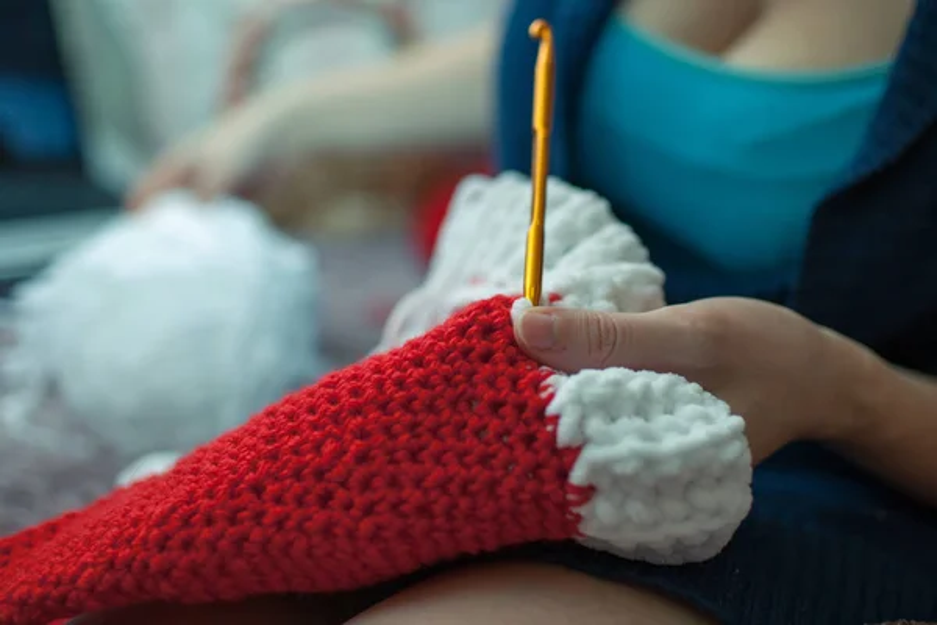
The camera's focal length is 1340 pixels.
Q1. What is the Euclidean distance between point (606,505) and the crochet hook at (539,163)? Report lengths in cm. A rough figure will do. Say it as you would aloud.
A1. fourteen centimetres

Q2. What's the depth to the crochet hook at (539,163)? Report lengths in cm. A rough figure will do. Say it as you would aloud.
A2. fifty-three centimetres

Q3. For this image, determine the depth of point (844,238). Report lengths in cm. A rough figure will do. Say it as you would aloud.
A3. sixty-three centimetres

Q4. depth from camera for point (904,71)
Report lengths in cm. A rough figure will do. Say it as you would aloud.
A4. sixty centimetres

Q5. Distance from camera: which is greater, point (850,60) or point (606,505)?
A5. point (850,60)

